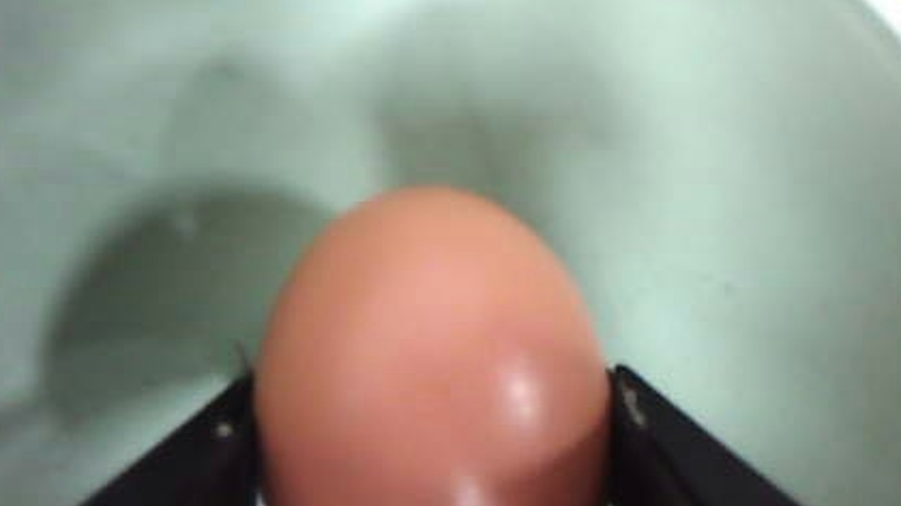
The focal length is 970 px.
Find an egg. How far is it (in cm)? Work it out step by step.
Position in the image: (432, 371)
Edges: (260, 432), (608, 432)
Apparent size = 608 − 260 = 348 px
Physical size ≈ 3.9 cm
Depth = focal length × physical size / apparent size = 970 × 3.9 / 348 = 10.9 cm
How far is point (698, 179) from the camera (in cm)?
12.9
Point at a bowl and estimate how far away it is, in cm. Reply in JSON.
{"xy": [41, 172], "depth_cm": 10.9}
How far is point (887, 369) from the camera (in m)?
0.117
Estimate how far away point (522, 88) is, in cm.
13.2
